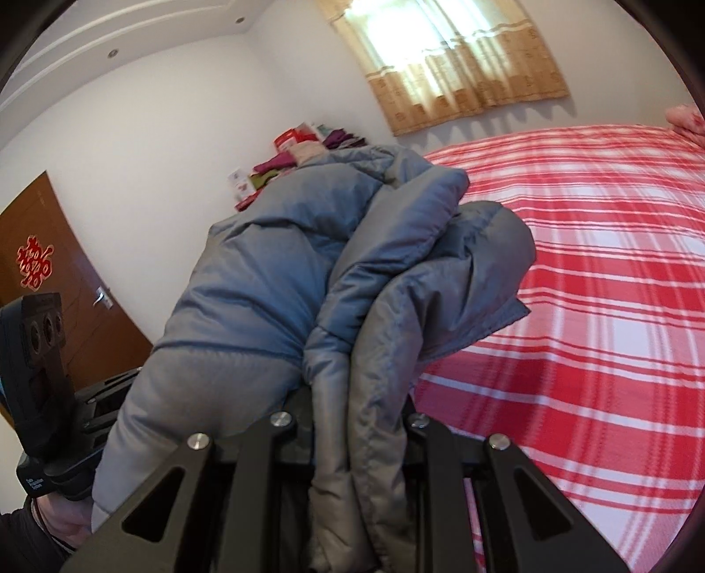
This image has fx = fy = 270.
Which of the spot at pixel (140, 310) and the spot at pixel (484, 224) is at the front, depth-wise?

the spot at pixel (484, 224)

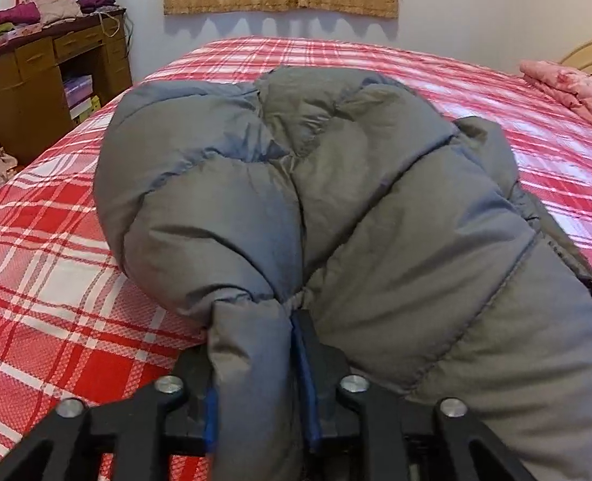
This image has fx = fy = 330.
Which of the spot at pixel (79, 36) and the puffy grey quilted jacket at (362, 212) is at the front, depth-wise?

the puffy grey quilted jacket at (362, 212)

